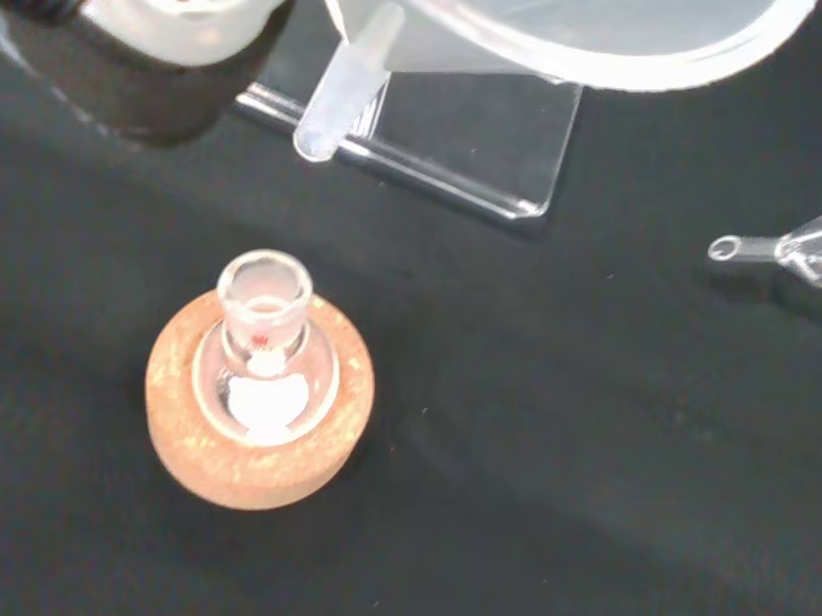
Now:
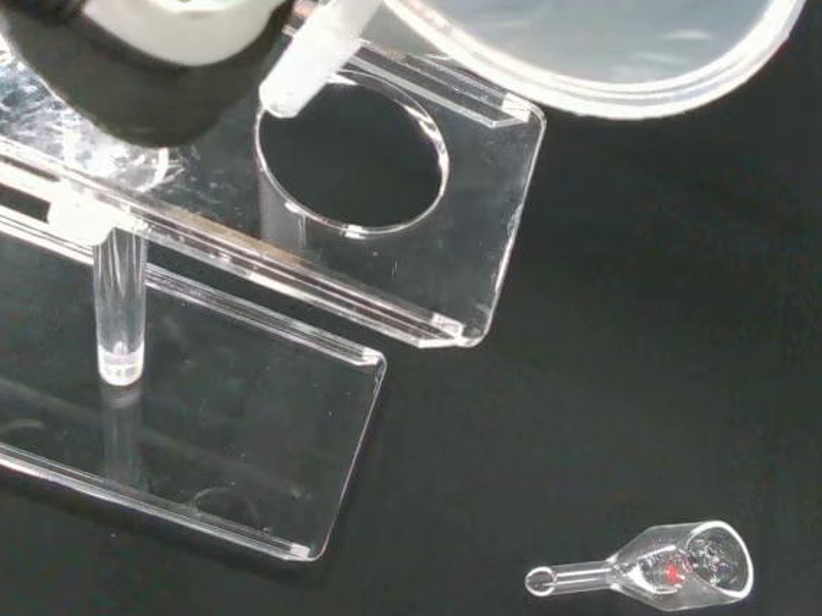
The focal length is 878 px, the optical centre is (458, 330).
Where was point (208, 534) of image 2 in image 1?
[451, 191]
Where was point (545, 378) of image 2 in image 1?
[711, 111]
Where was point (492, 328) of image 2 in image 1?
hidden
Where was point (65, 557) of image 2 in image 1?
[345, 193]
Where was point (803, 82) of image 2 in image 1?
out of view
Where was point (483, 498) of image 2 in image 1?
[666, 193]
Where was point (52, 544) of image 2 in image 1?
[335, 182]
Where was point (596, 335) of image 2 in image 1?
[752, 82]
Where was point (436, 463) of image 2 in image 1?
[625, 163]
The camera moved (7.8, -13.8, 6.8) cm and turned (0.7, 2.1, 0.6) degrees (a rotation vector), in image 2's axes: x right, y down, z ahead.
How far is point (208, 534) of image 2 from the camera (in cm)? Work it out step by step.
Same point in image 1: (451, 191)
Lens distortion: small
With the camera's turn undone = (451, 191) rotated by (-0.7, -2.1, -0.6) degrees = (417, 202)
Shift in y = 202 − 534 = -332 px
Pixels from centre = 202 − 330 = -128 px
Depth = (focal length × move down − pixels from centre × move ahead) ÷ shift = (878 × (-13.8) − (-128) × 6.8) ÷ (-332) = (-12116.4 − (-870.4)) ÷ (-332) = -11246 ÷ (-332) = 33.9 cm
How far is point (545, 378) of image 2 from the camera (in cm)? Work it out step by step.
Same point in image 1: (711, 111)
Lens distortion: small
With the camera's turn undone = (711, 111) rotated by (-0.7, -2.1, -0.6) degrees = (674, 122)
Shift in y = 122 − 378 = -256 px
Pixels from centre = 122 − 330 = -208 px
Depth = (focal length × move down − pixels from centre × move ahead) ÷ shift = (878 × (-13.8) − (-208) × 6.8) ÷ (-256) = (-12116.4 − (-1414.4)) ÷ (-256) = -10702 ÷ (-256) = 41.8 cm
